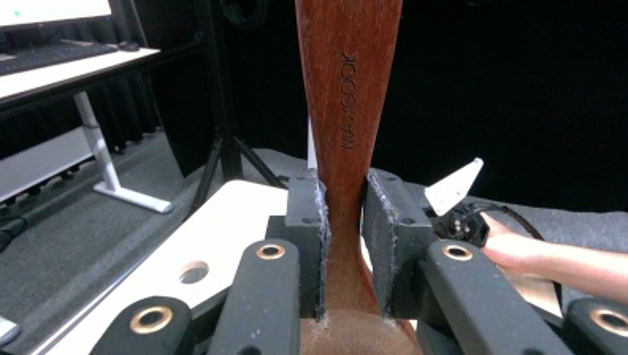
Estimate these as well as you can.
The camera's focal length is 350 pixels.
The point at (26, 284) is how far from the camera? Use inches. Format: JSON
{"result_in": 52.6}
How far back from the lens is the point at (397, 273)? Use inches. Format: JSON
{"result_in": 3.1}
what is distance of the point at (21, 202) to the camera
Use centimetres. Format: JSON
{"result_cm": 177.3}
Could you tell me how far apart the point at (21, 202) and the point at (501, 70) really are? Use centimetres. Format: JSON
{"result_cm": 231.0}
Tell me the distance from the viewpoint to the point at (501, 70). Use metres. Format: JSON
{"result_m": 1.192}
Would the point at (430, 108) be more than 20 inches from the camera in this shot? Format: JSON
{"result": true}
